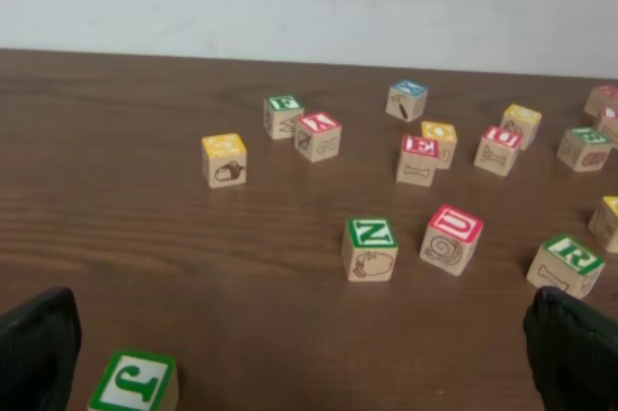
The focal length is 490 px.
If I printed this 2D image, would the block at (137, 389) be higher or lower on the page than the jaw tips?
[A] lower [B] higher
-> [A]
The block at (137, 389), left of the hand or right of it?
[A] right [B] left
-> [B]
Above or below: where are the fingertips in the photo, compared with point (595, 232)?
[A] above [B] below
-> [B]
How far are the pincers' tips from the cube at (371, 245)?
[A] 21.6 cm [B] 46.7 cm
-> [A]
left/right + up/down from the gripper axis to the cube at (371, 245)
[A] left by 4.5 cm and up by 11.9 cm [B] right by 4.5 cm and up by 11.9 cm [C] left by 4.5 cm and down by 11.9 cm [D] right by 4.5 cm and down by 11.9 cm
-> [D]
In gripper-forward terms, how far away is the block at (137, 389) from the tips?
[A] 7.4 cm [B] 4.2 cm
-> [A]
